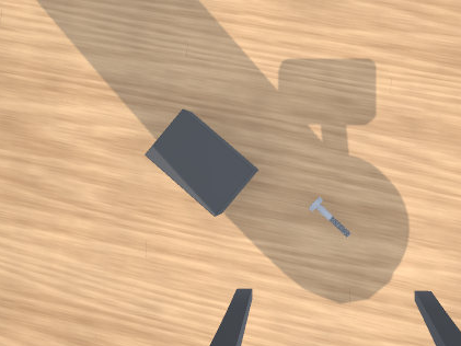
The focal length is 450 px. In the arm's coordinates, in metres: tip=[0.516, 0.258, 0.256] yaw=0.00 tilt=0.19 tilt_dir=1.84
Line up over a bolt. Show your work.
Bolt: pixel (329, 216)
Where the gripper would land: (330, 220)
Gap right in the picture ≈ -0.002 m
Gap up in the picture ≈ 0.003 m
Picture right, in the arm's axes = (cos(yaw), sin(yaw)) = (cos(0.00), sin(0.00)) = (1.000, 0.000)
Picture up, in the arm's axes = (-sin(yaw), cos(yaw)) = (0.000, 1.000)
Move = gap right * picture right + gap up * picture up = -0.002 * (1.000, 0.000) + 0.003 * (0.000, 1.000) = (-0.002, 0.003) m
Goal = tip + move = (0.516, 0.258) + (-0.002, 0.003) = (0.514, 0.261) m
Length of the move = sqrt((-0.002)^2 + 0.003^2) = 0.004 m
Lined up before moving (within 0.02 m)? 0.004 < 0.02, so yes
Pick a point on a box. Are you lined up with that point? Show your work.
Box: pixel (202, 162)
Where the gripper would land: (330, 220)
Gap right in the picture ≈ -0.114 m
Gap up in the picture ≈ 0.052 m
Picture right, in the arm's axes = (cos(yaw), sin(yaw)) = (cos(0.00), sin(0.00)) = (1.000, 0.000)
Picture up, in the arm's axes = (-sin(yaw), cos(yaw)) = (0.000, 1.000)
Move = gap right * picture right + gap up * picture up = -0.114 * (1.000, 0.000) + 0.052 * (0.000, 1.000) = (-0.114, 0.052) m
Goal = tip + move = (0.516, 0.258) + (-0.114, 0.052) = (0.402, 0.310) m
Length of the move = sqrt((-0.114)^2 + 0.052^2) = 0.125 m
Lined up (within 0.02 m)? 0.125 >= 0.02, so no
